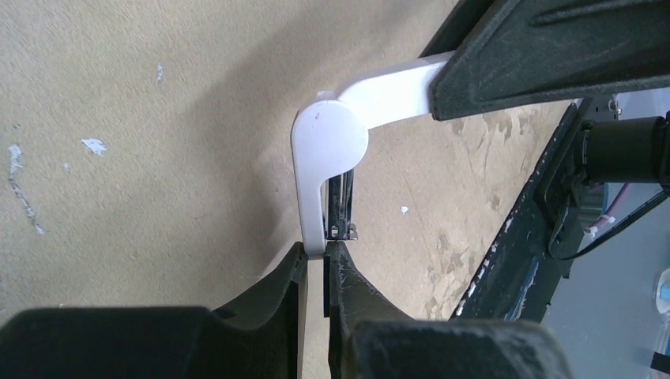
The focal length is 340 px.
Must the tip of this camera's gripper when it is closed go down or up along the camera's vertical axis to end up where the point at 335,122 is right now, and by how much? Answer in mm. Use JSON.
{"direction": "up", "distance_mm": 48}

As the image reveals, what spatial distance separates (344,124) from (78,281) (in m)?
0.111

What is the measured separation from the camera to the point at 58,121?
4.56 inches

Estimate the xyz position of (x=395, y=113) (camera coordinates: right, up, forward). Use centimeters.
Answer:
(1.8, 2.6, 11.3)

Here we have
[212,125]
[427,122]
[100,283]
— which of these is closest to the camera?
[100,283]

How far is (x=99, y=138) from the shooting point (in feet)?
0.403

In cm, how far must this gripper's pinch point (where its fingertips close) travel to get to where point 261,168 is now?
4.8

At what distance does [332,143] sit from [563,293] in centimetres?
35.8

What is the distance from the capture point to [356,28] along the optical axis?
0.620ft

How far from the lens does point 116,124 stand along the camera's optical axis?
12.6cm

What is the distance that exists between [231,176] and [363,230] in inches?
3.27

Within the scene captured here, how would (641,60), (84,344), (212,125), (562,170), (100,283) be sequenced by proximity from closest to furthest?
(84,344), (641,60), (100,283), (212,125), (562,170)

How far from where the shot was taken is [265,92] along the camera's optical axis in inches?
6.28

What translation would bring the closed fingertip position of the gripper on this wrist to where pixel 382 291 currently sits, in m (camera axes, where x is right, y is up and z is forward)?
(0.034, -0.037, 0.063)

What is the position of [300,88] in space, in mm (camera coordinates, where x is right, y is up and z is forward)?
(-20, 52, 170)

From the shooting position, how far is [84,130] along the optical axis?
4.73 inches

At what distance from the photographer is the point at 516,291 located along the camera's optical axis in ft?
0.974

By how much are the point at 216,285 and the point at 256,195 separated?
44mm

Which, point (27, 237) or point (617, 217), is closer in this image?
point (27, 237)

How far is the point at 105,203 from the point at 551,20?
159mm

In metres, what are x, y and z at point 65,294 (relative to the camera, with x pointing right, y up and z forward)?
(-0.098, -0.036, 0.119)

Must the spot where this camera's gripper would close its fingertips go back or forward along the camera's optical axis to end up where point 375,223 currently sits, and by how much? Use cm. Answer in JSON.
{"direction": "forward", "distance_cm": 5.7}

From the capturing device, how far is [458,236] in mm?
255

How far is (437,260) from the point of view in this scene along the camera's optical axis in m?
0.242

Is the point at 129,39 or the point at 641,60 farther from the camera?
the point at 129,39

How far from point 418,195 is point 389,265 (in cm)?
5.1

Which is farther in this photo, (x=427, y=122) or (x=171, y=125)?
(x=427, y=122)
